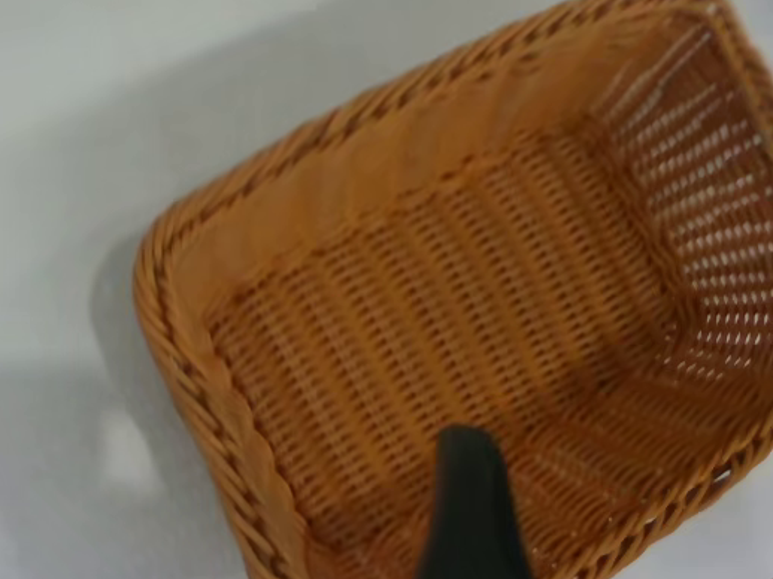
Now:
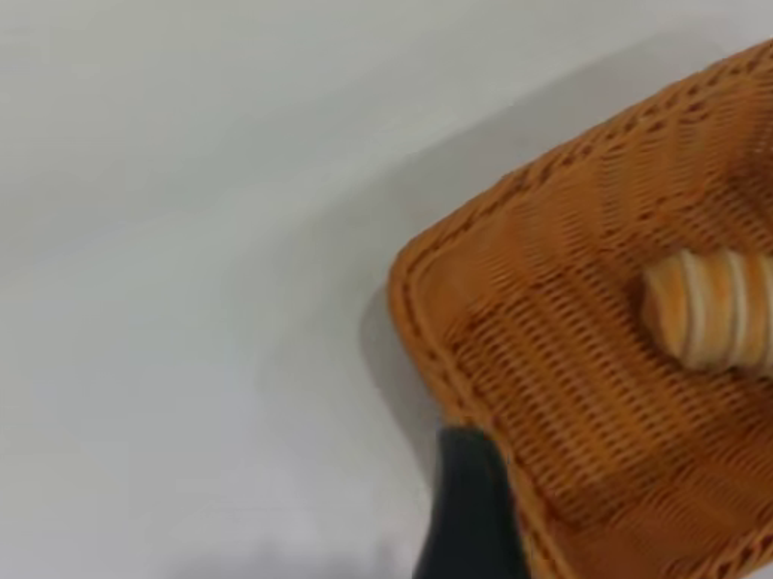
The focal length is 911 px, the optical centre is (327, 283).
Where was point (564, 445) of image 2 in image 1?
[334, 450]
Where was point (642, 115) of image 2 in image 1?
[471, 60]
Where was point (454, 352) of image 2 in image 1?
[211, 332]
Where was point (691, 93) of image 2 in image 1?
[529, 38]
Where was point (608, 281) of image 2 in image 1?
[400, 251]
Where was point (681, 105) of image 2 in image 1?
[515, 52]
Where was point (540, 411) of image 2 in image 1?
[311, 408]
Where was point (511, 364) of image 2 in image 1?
[281, 351]
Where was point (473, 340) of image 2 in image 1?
[238, 319]
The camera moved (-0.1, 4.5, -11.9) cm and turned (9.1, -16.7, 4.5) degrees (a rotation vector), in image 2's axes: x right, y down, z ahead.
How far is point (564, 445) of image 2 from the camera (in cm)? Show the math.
Match in image 1: (334, 450)
Lens distortion: small
Corrected for the turn = (334, 450) rotated by (-9.1, 16.7, -4.5) degrees = (636, 607)
Shift in y = 607 - 445 = 162 px
Pixels from centre = 607 - 283 = 324 px
Depth = (focal length × move down - pixels from centre × move ahead) / shift = (911 × 4.5 - 324 × (-11.9)) / 162 = (4099.5 - (-3855.6)) / 162 = 7955.1 / 162 = 49.1 cm
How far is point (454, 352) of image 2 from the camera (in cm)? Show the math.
Match in image 1: (211, 332)
Lens distortion: small
Corrected for the turn = (211, 332) rotated by (-9.1, 16.7, -4.5) degrees = (489, 480)
Shift in y = 480 - 352 = 128 px
Pixels from centre = 480 - 283 = 197 px
Depth = (focal length × move down - pixels from centre × move ahead) / shift = (911 × 4.5 - 197 × (-11.9)) / 128 = (4099.5 - (-2344.3)) / 128 = 6443.8 / 128 = 50.3 cm
